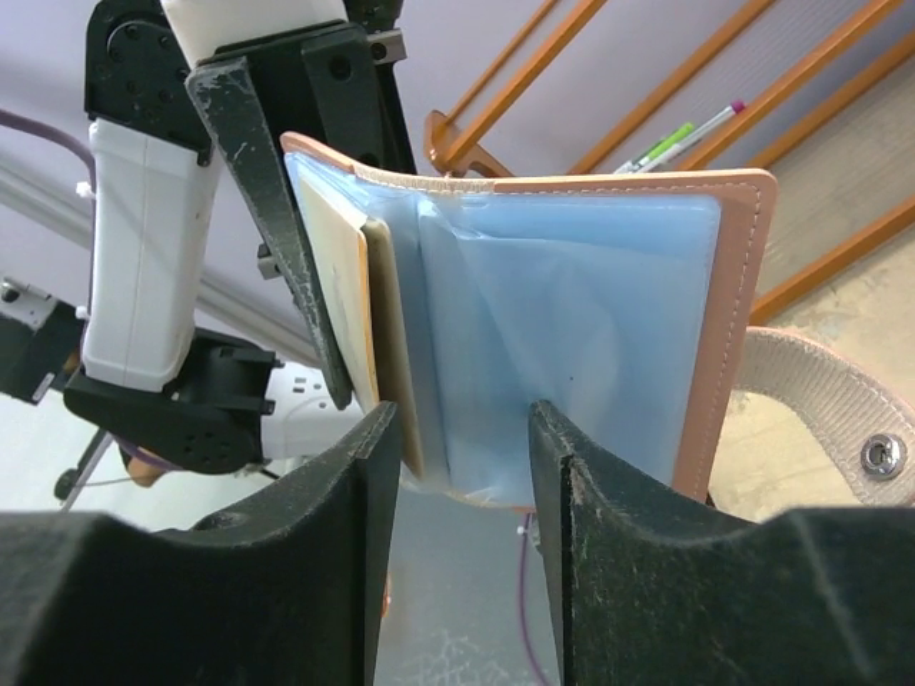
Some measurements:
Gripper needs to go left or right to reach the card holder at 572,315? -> right
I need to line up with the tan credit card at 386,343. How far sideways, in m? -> 0.020 left
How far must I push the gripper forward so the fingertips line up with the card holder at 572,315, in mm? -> 11
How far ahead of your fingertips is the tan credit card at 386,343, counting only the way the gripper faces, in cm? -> 1.3
